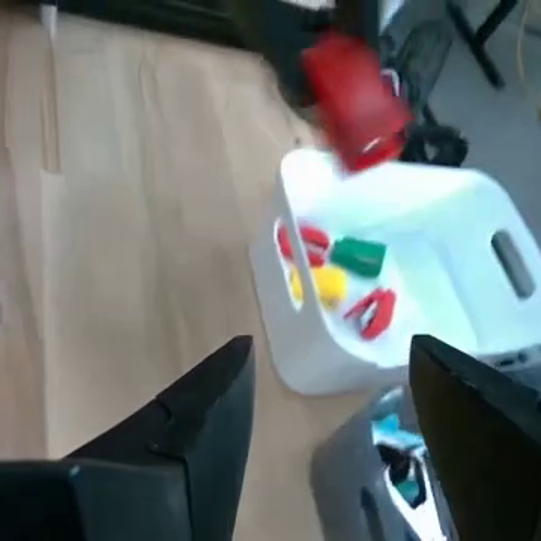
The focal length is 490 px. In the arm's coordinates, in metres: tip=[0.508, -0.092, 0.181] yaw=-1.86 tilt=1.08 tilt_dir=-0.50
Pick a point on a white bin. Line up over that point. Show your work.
White bin: at (436, 211)
Going straight down, the gripper lands at: (179, 519)
Error right in the picture ≈ 0.164 m
Error up in the picture ≈ 0.234 m
Picture right, in the arm's axes = (cos(yaw), sin(yaw)) = (cos(-1.86), sin(-1.86)) = (-0.285, -0.958)
Picture up, in the arm's axes = (-sin(yaw), cos(yaw)) = (0.958, -0.285)
Move = error right × picture right + error up × picture up = 0.164 × (-0.285, -0.958) + 0.234 × (0.958, -0.285) = (0.177, -0.224) m
New position = tip + move = (0.508, -0.092) + (0.177, -0.224) = (0.685, -0.316) m
Length of the move = √(0.177² + (-0.224)²) = 0.285 m
Lined up before moving (within 0.02 m)? 0.285 ≥ 0.02, so no
